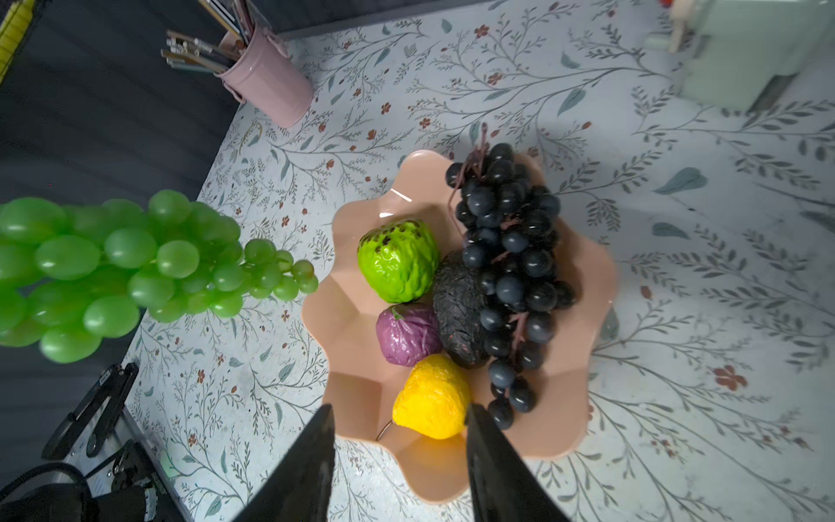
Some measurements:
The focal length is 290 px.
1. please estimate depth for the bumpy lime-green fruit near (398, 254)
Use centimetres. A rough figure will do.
~24 cm
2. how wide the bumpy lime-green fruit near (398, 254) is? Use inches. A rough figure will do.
~3 in
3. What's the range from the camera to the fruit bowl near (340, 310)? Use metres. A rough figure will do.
~0.29 m
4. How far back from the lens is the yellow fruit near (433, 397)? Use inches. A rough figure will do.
~8 in
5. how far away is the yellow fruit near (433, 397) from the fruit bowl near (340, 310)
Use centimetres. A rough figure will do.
~13 cm
